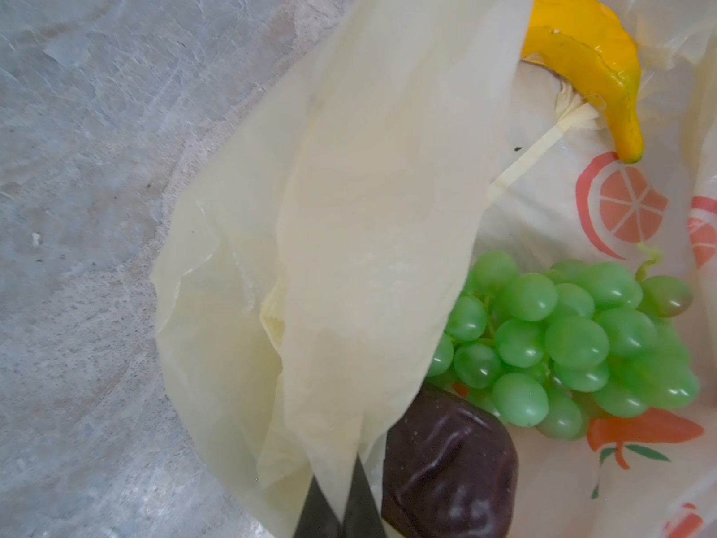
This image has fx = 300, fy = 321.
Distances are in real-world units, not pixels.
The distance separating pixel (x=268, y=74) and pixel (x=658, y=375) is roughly 20.2 cm.
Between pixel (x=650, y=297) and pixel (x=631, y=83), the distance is 11.2 cm.
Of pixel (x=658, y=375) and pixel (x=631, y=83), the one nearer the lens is pixel (x=658, y=375).
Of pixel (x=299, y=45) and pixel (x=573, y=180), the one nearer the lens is pixel (x=299, y=45).
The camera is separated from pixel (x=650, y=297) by 14.1 cm.
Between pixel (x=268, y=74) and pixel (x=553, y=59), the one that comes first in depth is pixel (x=268, y=74).
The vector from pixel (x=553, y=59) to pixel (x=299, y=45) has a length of 13.9 cm.
